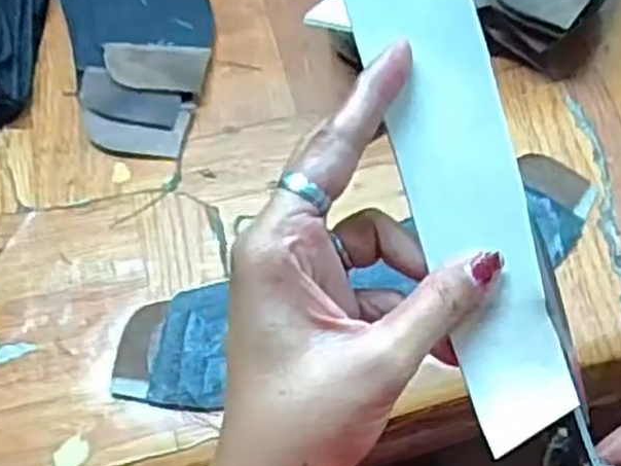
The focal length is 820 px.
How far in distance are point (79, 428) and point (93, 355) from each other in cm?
3.8

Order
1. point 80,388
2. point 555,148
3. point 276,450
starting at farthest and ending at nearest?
point 555,148, point 80,388, point 276,450

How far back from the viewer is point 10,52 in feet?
1.733

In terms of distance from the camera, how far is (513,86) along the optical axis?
1.664 feet

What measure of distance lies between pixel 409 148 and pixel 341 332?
0.240ft

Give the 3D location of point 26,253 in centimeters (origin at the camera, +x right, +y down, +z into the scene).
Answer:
(-14.9, 1.3, 47.4)

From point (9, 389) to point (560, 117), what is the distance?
0.339 metres

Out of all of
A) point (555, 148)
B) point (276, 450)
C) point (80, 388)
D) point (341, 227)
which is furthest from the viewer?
point (555, 148)

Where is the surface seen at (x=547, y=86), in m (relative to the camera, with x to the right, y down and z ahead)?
(0.147, -0.089, 0.502)

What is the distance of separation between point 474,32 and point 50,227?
0.279 meters

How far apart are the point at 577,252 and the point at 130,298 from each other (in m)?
0.242

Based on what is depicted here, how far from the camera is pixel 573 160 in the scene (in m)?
0.469

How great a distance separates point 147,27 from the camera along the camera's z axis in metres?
0.560

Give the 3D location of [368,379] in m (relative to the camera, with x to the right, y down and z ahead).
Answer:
(0.019, 0.047, 0.261)

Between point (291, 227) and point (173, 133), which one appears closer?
point (291, 227)

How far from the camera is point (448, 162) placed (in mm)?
301

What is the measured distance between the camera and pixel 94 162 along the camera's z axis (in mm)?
509

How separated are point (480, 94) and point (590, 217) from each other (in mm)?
178

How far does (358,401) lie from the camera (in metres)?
0.261

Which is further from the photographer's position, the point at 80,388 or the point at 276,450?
the point at 80,388

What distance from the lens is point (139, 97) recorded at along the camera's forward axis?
0.522 metres

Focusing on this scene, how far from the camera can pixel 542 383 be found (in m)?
0.292
